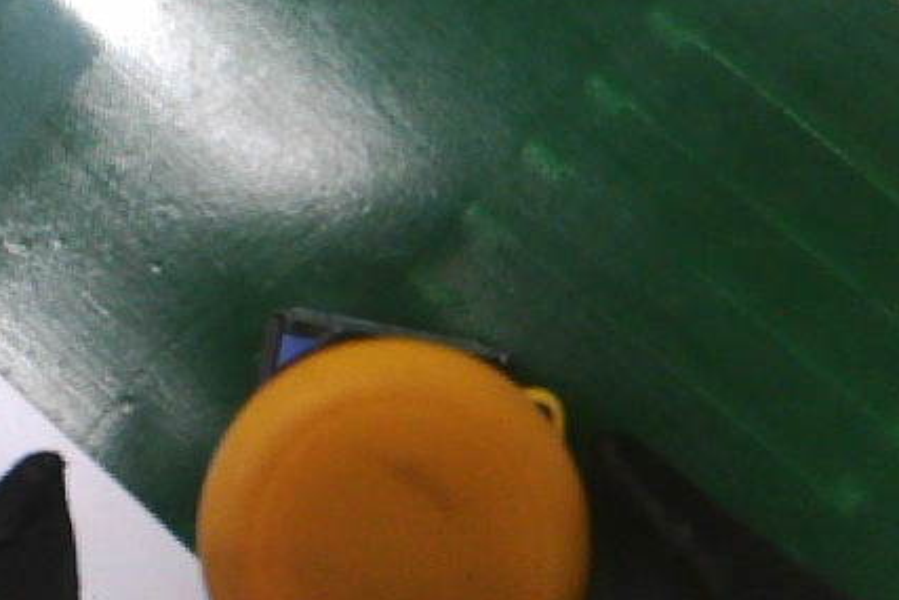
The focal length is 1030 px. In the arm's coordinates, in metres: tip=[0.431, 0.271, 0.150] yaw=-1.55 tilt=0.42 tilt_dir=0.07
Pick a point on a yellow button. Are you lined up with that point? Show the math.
Yellow button: pixel (396, 527)
Going straight down, the gripper lands at: (348, 525)
Offset right in the image ~ 0.006 m
Offset up in the image ~ 0.002 m
Image right, in the arm's axes = (cos(yaw), sin(yaw)) = (cos(-1.55), sin(-1.55)) = (0.021, -1.000)
Image up, in the arm's axes = (-sin(yaw), cos(yaw)) = (1.000, 0.021)
Move = offset right * image right + offset up * image up = 0.006 * (0.021, -1.000) + 0.002 * (1.000, 0.021) = (0.002, -0.006) m
Goal = tip + move = (0.431, 0.271) + (0.002, -0.006) = (0.433, 0.265) m
Distance to move = sqrt(0.002**2 + (-0.006)**2) = 0.006 m
Lined up (within 0.02 m)? 0.006 < 0.02, so yes
